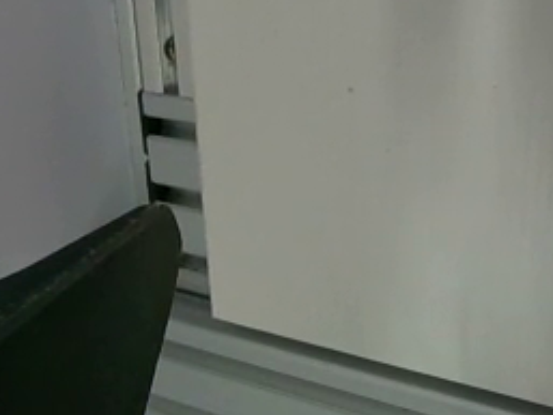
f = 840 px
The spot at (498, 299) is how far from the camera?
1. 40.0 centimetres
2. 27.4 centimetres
2
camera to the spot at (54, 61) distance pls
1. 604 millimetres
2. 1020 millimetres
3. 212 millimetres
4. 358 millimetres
4
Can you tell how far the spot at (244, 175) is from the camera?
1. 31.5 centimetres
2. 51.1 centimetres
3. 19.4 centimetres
1
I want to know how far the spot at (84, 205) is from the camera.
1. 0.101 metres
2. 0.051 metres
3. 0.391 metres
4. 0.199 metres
3
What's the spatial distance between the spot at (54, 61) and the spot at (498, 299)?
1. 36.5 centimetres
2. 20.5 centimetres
2
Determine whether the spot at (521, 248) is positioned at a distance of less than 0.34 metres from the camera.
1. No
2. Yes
2
